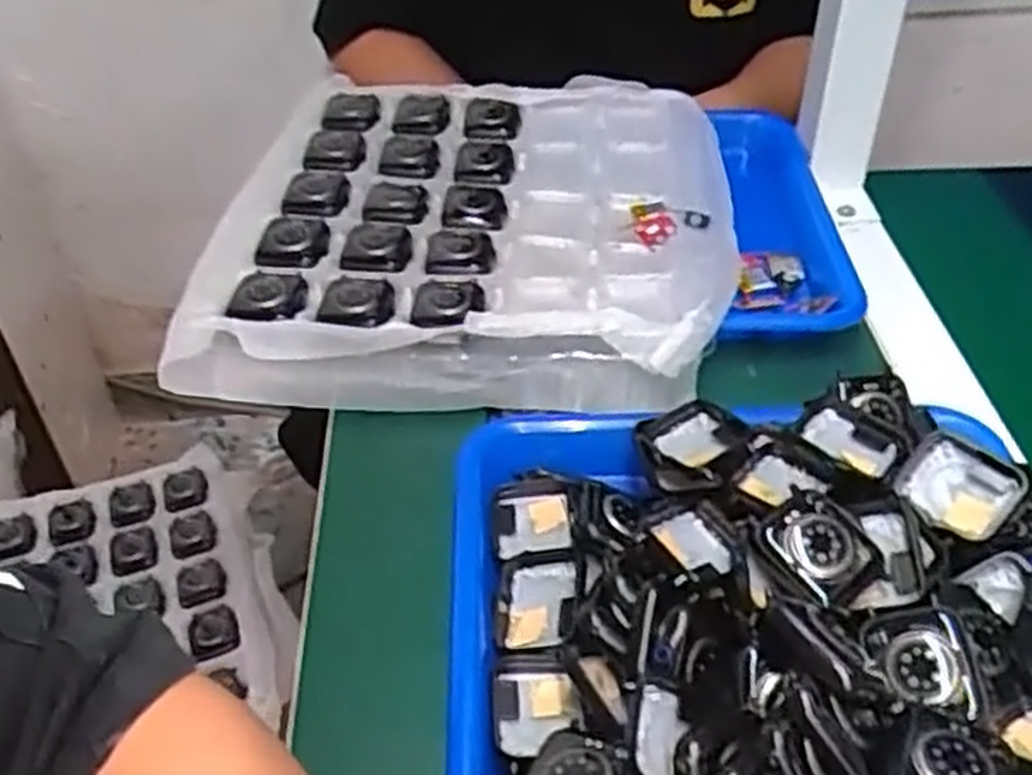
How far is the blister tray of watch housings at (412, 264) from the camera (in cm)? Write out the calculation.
Opposite edges: (196, 261), (740, 268)
Physical size ≈ 33.0 cm
Size in the image = √((740 − 196)² + (268 − 261)²) = 544 px
Focal length ≈ 980 px
Distance = focal length × physical size ÷ size in the image = 980 × 33.0 ÷ 544 = 59.4 cm
